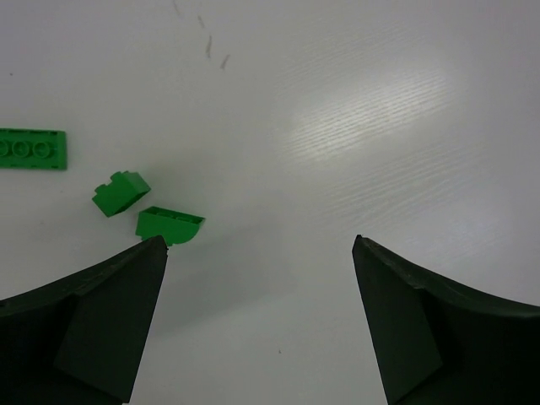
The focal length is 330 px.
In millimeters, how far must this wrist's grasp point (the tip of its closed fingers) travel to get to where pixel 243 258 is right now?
148

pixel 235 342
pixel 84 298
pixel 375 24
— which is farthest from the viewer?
pixel 235 342

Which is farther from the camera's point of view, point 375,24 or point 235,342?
point 235,342

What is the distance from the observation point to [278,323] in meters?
0.302

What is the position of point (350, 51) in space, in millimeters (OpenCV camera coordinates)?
(65, -126, 275)

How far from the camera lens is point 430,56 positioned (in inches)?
10.96

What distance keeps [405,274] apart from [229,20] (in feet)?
0.823

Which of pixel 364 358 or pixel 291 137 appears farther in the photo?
pixel 364 358

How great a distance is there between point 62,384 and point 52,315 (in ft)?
0.059

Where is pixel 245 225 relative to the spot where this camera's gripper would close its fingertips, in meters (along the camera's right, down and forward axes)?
(-0.017, 0.001, 0.140)

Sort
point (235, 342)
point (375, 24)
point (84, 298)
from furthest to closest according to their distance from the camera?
1. point (235, 342)
2. point (375, 24)
3. point (84, 298)

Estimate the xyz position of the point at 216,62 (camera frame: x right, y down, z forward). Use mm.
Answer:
(-47, -115, 270)

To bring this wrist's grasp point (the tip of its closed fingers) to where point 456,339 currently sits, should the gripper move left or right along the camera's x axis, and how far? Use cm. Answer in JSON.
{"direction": "right", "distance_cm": 4.5}

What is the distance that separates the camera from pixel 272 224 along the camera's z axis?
29.0 cm

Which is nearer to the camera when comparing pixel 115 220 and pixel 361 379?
pixel 115 220

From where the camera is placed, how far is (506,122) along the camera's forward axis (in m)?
0.289

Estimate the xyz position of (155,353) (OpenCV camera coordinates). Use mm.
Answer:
(-107, 137, 299)

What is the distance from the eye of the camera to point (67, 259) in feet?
0.933

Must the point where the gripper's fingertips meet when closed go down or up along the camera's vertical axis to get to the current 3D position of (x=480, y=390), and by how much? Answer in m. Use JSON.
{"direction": "down", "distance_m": 0.019}

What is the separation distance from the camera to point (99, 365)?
3.69 inches

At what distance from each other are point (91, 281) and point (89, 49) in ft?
0.802

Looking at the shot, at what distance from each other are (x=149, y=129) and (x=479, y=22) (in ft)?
0.959

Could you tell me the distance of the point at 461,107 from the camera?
0.936 ft

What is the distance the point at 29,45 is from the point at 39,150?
0.274ft

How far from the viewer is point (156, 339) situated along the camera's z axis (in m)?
0.298

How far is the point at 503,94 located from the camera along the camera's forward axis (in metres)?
0.286
